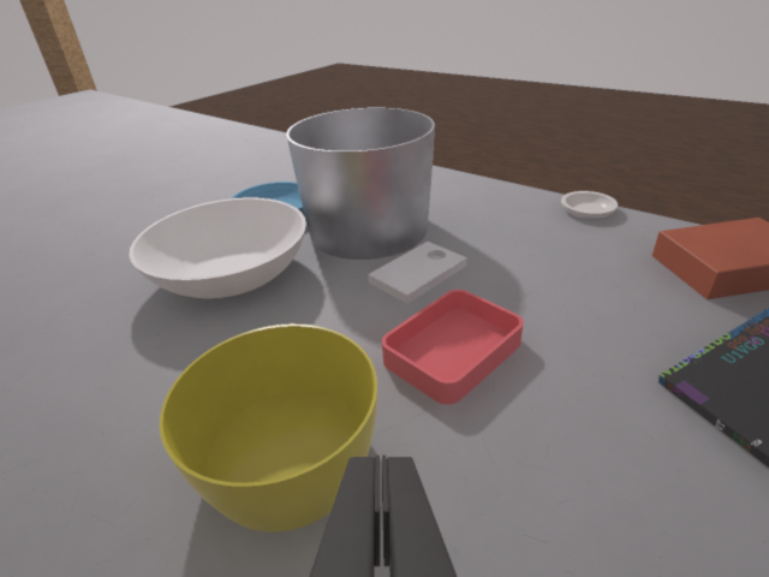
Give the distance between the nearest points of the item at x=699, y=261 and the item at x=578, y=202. 7.1 centimetres
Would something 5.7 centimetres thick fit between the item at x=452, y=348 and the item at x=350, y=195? yes
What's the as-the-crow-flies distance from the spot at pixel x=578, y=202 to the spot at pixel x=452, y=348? 28.0 centimetres
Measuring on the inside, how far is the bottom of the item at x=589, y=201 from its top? 0.9 centimetres
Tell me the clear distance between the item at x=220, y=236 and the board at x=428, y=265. 6.3 centimetres
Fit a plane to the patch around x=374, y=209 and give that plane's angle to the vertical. 4 degrees
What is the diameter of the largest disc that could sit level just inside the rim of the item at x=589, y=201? 4.7 centimetres
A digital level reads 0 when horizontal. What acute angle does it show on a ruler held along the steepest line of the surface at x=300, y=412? 0 degrees
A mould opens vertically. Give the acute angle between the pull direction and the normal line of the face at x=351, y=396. 76 degrees
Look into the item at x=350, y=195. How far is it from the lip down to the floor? 9.8 centimetres
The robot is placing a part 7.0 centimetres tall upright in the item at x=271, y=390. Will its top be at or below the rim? no
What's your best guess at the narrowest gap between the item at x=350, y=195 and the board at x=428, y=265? 1.2 centimetres
